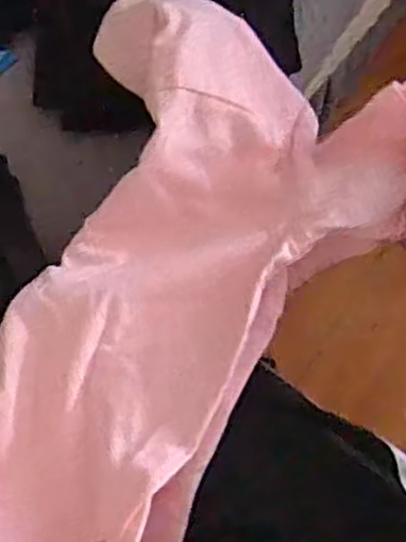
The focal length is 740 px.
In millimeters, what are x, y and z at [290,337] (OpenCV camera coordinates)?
(110, 85, 959)

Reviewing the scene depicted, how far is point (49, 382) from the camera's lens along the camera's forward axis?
461mm

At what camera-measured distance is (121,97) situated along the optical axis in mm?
544

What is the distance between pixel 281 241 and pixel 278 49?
0.824ft

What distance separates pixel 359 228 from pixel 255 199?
0.255ft

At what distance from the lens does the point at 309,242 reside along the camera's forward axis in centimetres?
45.1

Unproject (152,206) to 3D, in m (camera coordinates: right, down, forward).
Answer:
(-0.034, -0.043, 0.501)

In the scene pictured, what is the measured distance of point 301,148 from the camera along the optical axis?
21.17 inches

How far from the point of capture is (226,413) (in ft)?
1.416

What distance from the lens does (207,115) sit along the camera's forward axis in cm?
49.1

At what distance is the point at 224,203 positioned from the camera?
1.666 ft

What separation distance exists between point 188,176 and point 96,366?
14.4 cm

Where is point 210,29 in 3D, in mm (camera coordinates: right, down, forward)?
(5, -163, 512)

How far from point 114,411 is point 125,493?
0.048m

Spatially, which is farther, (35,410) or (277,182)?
(277,182)

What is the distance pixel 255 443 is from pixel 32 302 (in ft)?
0.546

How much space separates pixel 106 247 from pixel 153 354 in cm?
9.3

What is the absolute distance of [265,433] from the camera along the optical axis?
0.458 metres

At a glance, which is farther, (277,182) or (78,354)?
(277,182)

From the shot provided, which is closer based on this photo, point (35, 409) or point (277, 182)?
point (35, 409)

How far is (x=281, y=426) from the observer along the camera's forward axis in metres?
0.461
